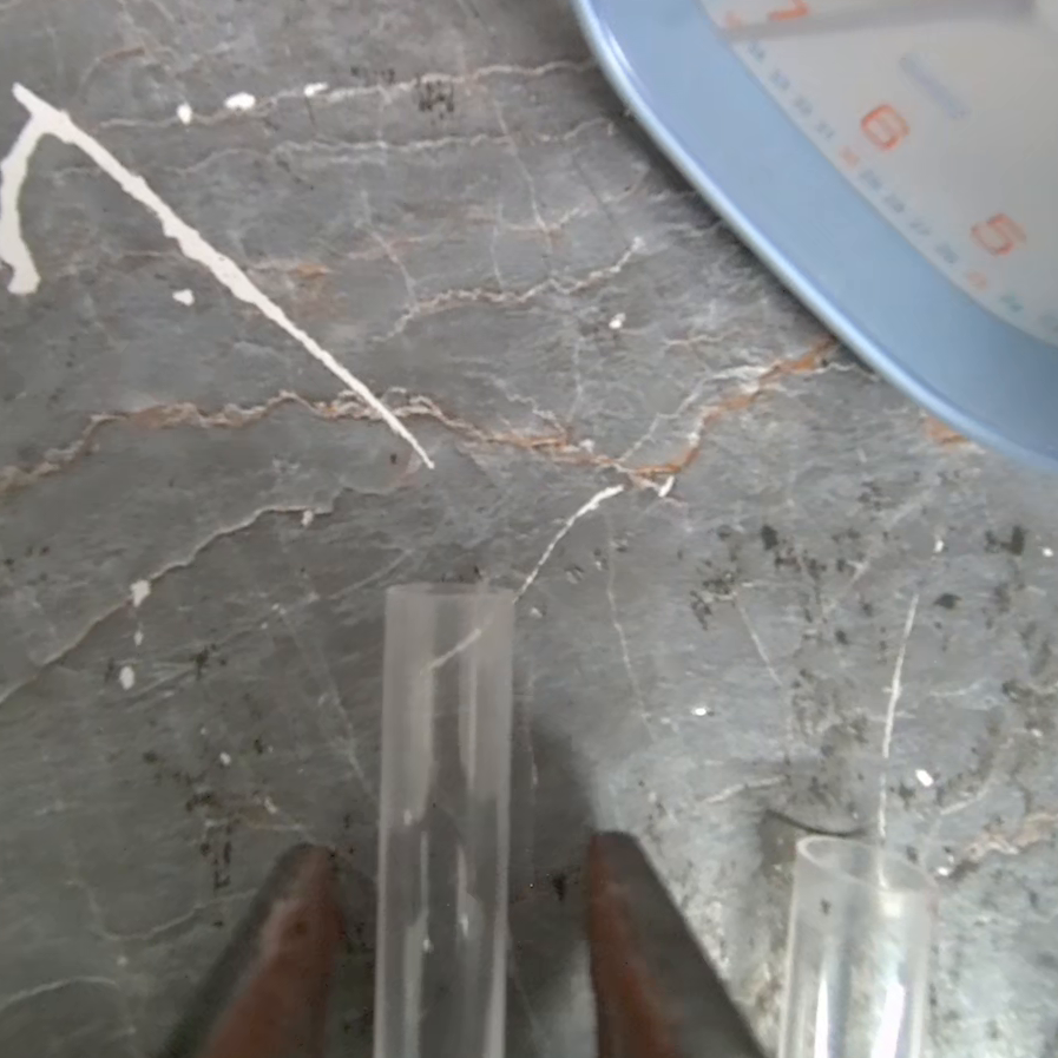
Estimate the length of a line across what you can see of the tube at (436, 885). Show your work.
True size ~ 1.6 cm
Opposite edges: (379, 884), (505, 887)
Size in the image = sqrt((505 - 379)**2 + (887 - 884)**2) = 126 px
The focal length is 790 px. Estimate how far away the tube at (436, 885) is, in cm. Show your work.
Distance from the camera = focal length * true size / size in the image = 790 * 1.6 / 126 = 10.0 cm
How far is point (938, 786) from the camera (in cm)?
10.4
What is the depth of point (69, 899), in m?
0.097
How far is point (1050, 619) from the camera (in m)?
0.107
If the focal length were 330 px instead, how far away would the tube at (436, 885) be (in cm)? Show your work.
Distance from the camera = focal length * true size / size in the image = 330 * 1.6 / 126 = 4.2 cm
